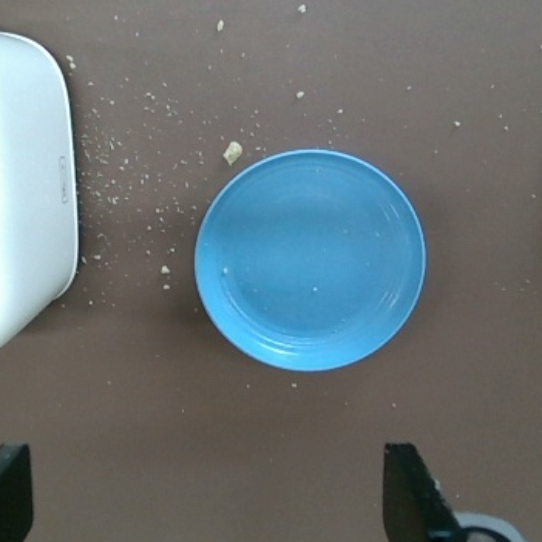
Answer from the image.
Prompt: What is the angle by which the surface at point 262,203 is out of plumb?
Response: 81 degrees

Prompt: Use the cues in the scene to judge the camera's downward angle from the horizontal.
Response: 73 degrees

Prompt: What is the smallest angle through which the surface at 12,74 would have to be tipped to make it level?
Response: 89 degrees

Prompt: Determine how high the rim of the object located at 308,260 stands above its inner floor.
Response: 19 mm

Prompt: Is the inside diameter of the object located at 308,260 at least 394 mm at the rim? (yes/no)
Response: no

